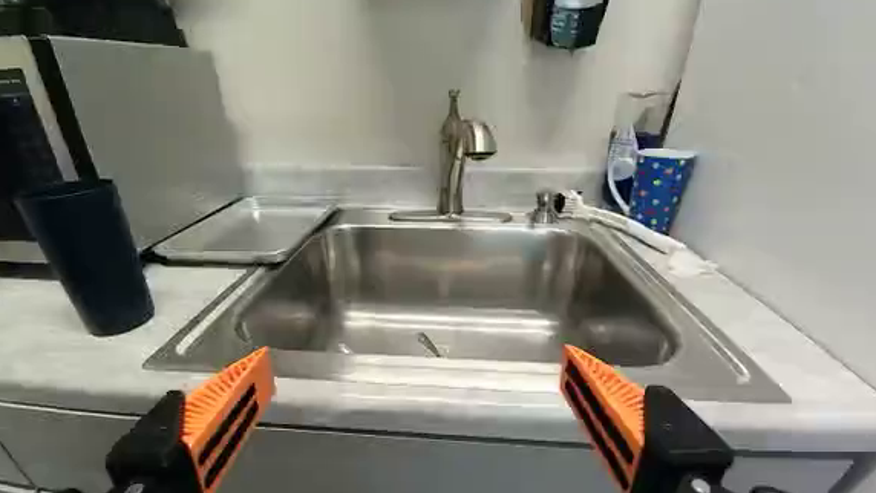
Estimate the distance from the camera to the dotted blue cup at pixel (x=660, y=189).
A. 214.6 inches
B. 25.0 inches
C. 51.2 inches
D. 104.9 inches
B

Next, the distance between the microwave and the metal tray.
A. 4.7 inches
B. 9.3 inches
B

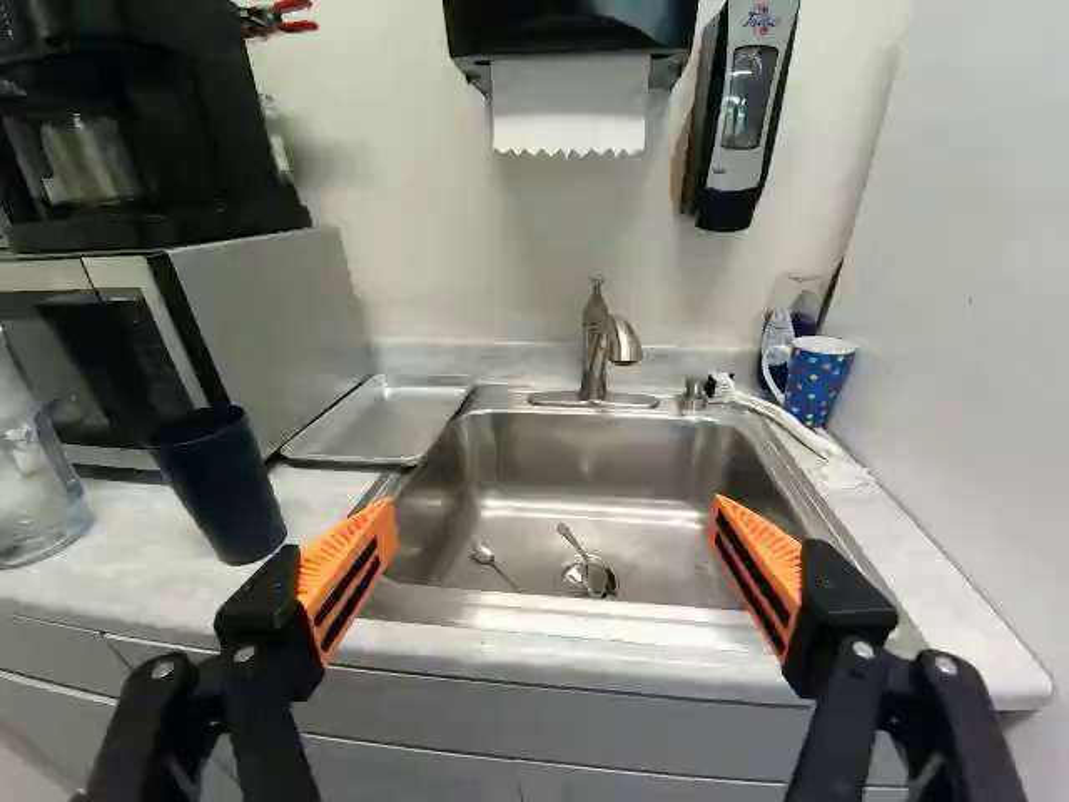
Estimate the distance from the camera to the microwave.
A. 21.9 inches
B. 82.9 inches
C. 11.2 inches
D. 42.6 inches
A

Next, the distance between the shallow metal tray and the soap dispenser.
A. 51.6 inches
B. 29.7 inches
B

